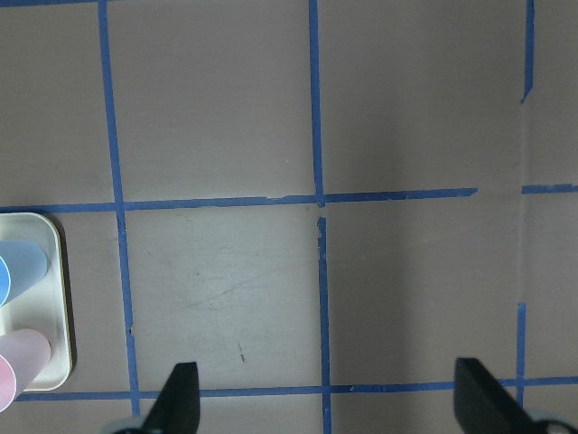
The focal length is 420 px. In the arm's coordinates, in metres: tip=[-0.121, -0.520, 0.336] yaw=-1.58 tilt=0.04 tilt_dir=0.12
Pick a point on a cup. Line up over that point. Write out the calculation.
Cup: at (23, 258)
Where the gripper would land: (306, 246)
Error right in the image ≈ -0.310 m
Error up in the image ≈ 0.000 m
Image right, in the arm's axes = (cos(yaw), sin(yaw)) = (cos(-1.58), sin(-1.58)) = (-0.009, -1.000)
Image up, in the arm's axes = (-sin(yaw), cos(yaw)) = (1.000, -0.009)
Move = error right × image right + error up × image up = -0.310 × (-0.009, -1.000) + 0.000 × (1.000, -0.009) = (0.003, 0.310) m
Target = tip + move = (-0.121, -0.520) + (0.003, 0.310) = (-0.118, -0.210) m
Distance to move = √(0.003² + 0.310²) = 0.310 m
Lined up to begin with (within 0.02 m)? 0.310 ≥ 0.02, so no
